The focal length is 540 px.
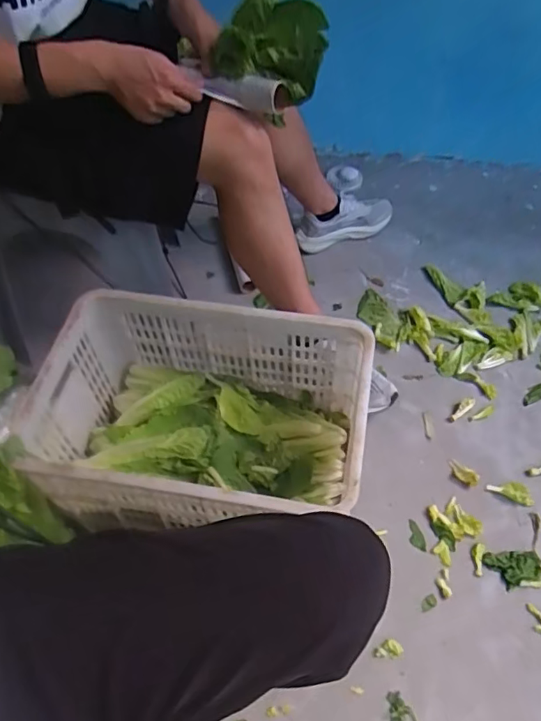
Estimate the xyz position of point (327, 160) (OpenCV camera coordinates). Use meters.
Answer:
(0.179, -0.607, 1.725)

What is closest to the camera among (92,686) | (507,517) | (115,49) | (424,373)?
(92,686)

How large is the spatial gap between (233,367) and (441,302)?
0.570 m

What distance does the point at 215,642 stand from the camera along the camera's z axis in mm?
399

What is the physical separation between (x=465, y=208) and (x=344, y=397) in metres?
0.803

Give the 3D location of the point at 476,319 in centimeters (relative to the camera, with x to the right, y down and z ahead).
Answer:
(49.3, -9.5, 127.8)

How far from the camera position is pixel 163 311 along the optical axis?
0.985 metres

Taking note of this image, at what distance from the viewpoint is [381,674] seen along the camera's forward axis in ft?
2.776

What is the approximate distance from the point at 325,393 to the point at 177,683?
29.35 inches

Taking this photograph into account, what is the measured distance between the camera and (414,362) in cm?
122.3

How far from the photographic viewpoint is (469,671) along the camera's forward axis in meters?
0.850

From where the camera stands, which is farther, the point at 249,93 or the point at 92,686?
the point at 249,93

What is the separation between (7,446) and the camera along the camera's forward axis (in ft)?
2.641

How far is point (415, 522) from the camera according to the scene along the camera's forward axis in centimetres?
100.4

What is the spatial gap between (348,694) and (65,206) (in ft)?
3.083

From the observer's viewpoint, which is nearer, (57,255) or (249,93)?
(249,93)

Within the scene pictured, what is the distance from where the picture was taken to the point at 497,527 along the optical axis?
3.254 feet

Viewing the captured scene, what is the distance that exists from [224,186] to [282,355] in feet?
1.008

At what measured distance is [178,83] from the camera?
83.8cm

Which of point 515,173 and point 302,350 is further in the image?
point 515,173

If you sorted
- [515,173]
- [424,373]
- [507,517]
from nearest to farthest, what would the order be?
[507,517] < [424,373] < [515,173]

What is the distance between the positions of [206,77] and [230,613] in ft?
2.587

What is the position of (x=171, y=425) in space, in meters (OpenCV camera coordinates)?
(-0.180, 0.122, 0.995)
